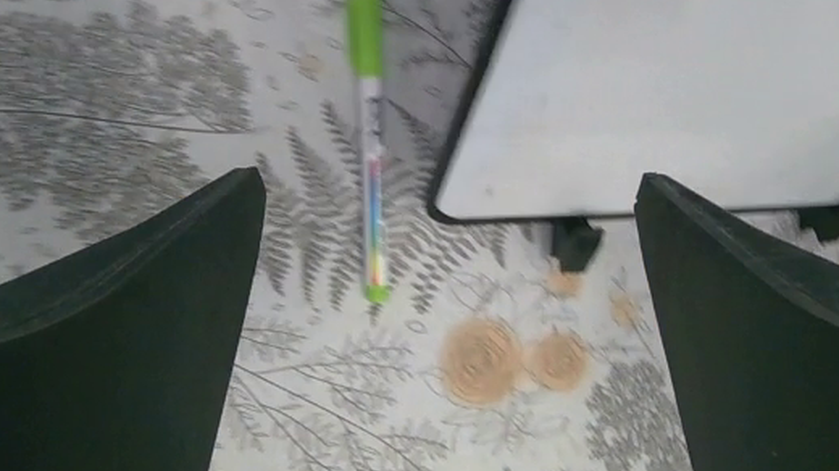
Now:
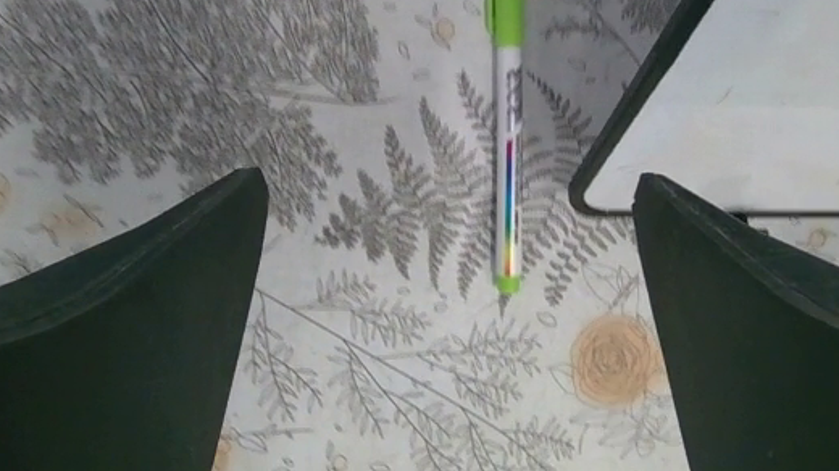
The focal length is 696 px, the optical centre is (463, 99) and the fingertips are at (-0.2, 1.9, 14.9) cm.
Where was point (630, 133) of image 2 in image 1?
[462, 152]
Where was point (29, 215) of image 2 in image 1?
out of view
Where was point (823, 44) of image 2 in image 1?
[612, 60]
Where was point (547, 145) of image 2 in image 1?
[409, 165]
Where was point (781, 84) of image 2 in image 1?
[587, 98]
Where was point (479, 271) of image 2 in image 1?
[350, 285]
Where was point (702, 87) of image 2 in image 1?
[519, 107]
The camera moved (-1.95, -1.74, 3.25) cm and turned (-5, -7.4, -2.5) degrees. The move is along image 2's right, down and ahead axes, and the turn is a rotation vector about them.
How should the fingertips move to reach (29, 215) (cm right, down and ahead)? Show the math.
Same point in image 1: out of view, so can't triangulate
Estimated depth ≈ 25.3 cm
Right of the camera = (x - centre x) * depth / focal length = (29 - 463) * 25.3 / 696 = -15.8 cm
Down from the camera = (y - centre y) * depth / focal length = (215 - 99) * 25.3 / 696 = 4.2 cm
Offset = (right, down, depth) - fingertips = (-15.8, 4.2, 25.3) - (-0.2, 1.9, 14.9) = (-15.6, 2.3, 10.4) cm
Between the fingers? no
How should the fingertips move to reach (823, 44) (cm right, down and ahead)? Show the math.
Same point in image 1: (612, 60)
Lens distortion: small
Without the rotation = (612, 60) rotated by (5, 7.4, 2.5) degrees = (714, 5)
Disparity in x = 714 - 823 = -109 px
Pixels from centre = 714 - 463 = 251 px
Depth = (focal length * move right - pixels from centre * move ahead) / disparity = (696 * (-1.95) - 251 * 3.25) / (-109) = (-1357.2 - 815.75) / (-109) = -2172.95 / (-109) = 19.9 cm
Right of the camera ≈ 10.4 cm
Down from the camera ≈ -1.6 cm
Offset = (right, down, depth) - fingertips = (10.4, -1.6, 19.9) - (-0.2, 1.9, 14.9) = (10.6, -3.5, 5.0) cm
Between the fingers? no
